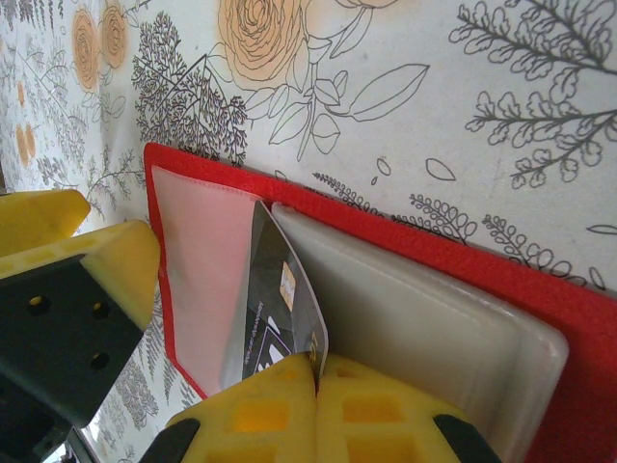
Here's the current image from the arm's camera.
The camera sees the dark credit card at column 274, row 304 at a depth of 11.1 centimetres.
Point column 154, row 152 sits 15.6 centimetres from the camera.
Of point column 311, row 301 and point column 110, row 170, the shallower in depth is point column 311, row 301.
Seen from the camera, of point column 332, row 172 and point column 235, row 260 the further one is point column 235, row 260.
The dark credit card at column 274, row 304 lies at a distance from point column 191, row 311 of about 6.5 centimetres.
